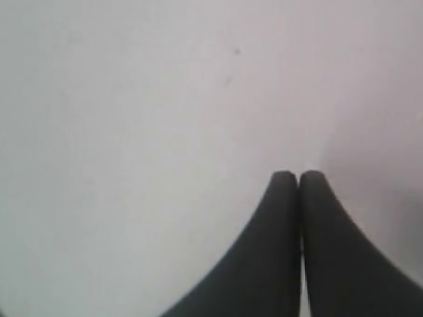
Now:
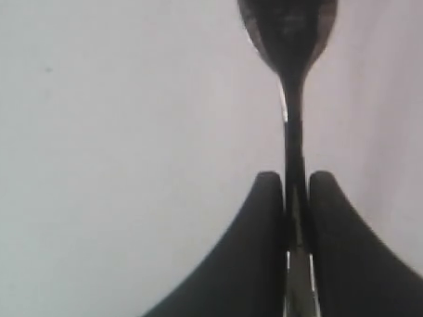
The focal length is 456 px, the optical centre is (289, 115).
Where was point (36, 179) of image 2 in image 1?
[207, 190]
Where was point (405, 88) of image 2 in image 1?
out of view
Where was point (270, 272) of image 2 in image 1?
on the gripper
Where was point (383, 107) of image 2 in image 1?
out of view
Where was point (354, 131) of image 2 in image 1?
out of view
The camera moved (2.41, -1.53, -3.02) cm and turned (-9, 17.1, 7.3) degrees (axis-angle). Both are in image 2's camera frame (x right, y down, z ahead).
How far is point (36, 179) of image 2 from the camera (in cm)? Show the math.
Same point in image 1: (207, 190)
Lens distortion: small
Without the rotation = (207, 190) rotated by (9, -17.1, -7.3) degrees = (63, 141)
Parallax in y = 141 - 179 = -38 px
Pixels from centre = 141 - 115 = 26 px
Depth = (focal length * move down - pixels from centre * move ahead) / parallax = (456 * (-1.53) - 26 * (-3.02)) / (-38) = (-697.68 - (-78.52)) / (-38) = -619.16 / (-38) = 16.3 cm
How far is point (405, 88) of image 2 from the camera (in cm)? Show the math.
Same point in image 1: out of view, so can't triangulate
Depth by eye ≈ 15.7 cm
